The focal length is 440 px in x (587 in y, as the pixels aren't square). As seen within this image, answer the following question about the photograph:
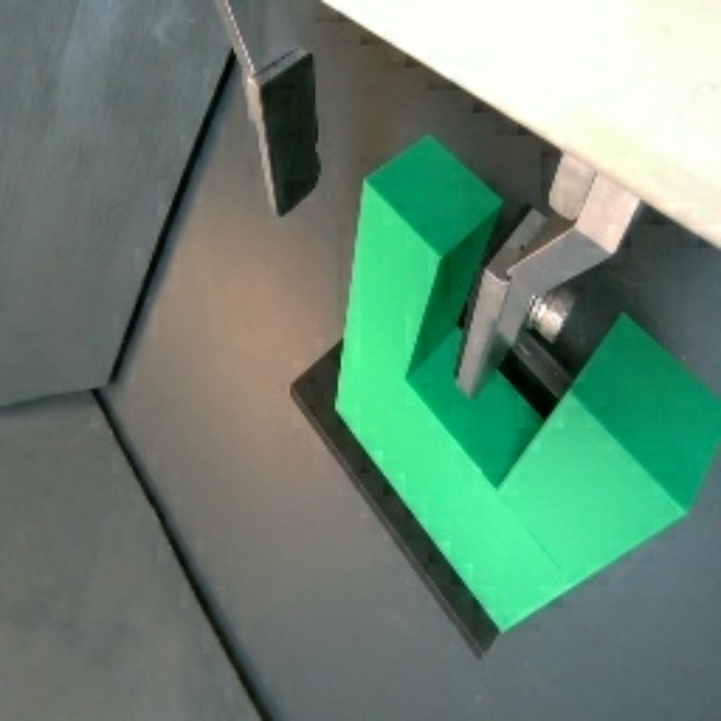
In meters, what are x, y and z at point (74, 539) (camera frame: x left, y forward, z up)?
(0.192, 0.300, -0.093)

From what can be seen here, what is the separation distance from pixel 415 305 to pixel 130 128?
232 millimetres

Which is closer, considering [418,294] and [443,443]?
[418,294]

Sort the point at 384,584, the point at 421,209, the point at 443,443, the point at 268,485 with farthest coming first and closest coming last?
1. the point at 268,485
2. the point at 384,584
3. the point at 443,443
4. the point at 421,209

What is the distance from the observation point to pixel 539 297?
0.359 feet

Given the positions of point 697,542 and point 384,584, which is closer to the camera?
point 697,542

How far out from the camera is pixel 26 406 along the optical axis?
0.336 metres

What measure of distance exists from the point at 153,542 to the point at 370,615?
162mm

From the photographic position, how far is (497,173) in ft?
0.653

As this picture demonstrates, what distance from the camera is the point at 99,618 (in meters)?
0.282

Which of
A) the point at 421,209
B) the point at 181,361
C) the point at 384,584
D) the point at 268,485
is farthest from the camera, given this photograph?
the point at 181,361

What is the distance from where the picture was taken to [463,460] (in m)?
0.146

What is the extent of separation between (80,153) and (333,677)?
0.284 m

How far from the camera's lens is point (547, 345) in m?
0.188

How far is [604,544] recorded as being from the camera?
11.3 cm

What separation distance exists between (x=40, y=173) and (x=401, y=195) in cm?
26.5

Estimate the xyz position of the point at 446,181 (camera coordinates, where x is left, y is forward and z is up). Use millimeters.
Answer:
(-28, 131, 40)

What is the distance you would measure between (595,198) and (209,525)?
276 mm

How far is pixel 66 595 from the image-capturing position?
11.24 inches

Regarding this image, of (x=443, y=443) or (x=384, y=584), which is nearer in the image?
(x=443, y=443)

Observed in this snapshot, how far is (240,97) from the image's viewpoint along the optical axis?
0.270 meters

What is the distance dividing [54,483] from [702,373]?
0.384m

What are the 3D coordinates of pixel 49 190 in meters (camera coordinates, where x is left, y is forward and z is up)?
(0.195, 0.279, 0.082)
